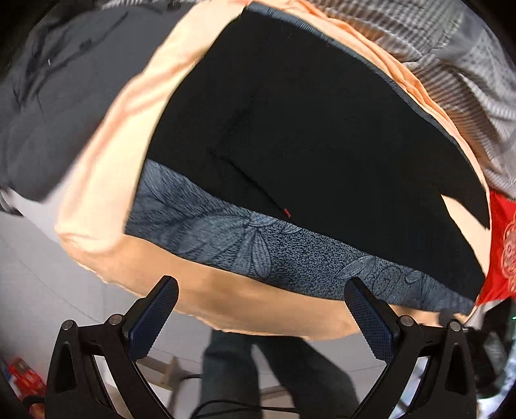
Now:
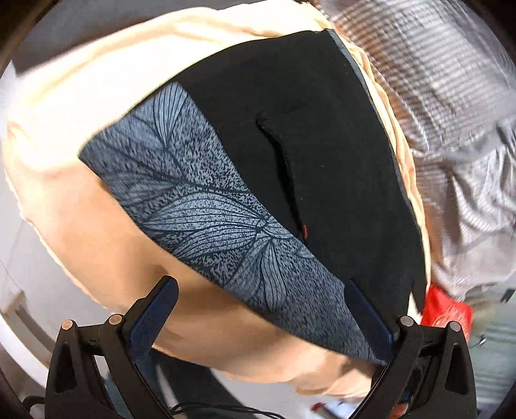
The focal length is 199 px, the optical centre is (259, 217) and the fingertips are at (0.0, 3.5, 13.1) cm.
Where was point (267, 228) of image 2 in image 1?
[252, 223]
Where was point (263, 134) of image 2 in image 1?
[221, 160]
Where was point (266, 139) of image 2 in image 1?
[225, 162]
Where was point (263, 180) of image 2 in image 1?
[240, 189]
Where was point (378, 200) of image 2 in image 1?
[370, 143]
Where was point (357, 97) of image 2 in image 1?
[311, 49]
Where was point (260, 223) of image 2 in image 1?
[245, 221]
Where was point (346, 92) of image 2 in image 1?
[294, 54]
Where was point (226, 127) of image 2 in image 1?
[193, 170]
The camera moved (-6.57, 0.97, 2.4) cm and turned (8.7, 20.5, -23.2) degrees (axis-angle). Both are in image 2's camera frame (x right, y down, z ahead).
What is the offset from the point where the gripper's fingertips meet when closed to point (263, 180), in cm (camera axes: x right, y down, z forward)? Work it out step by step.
Same point in image 1: (240, 189)
Lens distortion: small
With the camera's turn undone = (240, 189) rotated by (-8.7, -20.5, 23.2) degrees = (173, 197)
Shift in x = 173 - 263 = -90 px
Pixels from centre = 173 - 259 = -86 px
Depth = (focal length * move right - pixels from centre * move ahead) / shift = (199 * (-6.57) - (-86) * 2.4) / (-90) = (-1307.43 - (-206.4)) / (-90) = -1101.03 / (-90) = 12.2 cm
Right of the camera = (x - centre x) * depth / focal length = (263 - 259) * 12.2 / 199 = 0.2 cm
Down from the camera = (y - centre y) * depth / focal length = (180 - 217) * 12.2 / 199 = -2.3 cm
Offset = (right, down, depth) - fingertips = (0.2, -2.3, 12.2) - (0.0, 3.5, 13.1) = (0.2, -5.8, -0.9) cm
Between the fingers? no
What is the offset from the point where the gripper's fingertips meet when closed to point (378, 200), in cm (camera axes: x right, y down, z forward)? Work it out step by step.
Same point in image 1: (370, 143)
Lens distortion: too large to triangulate
Depth by eye: about 23.1 cm
Right of the camera: about 15.8 cm
Down from the camera: about -2.2 cm
Offset = (right, down, depth) - fingertips = (15.8, -2.2, 23.1) - (0.0, 3.5, 13.1) = (15.8, -5.7, 10.0) cm
Between the fingers? no
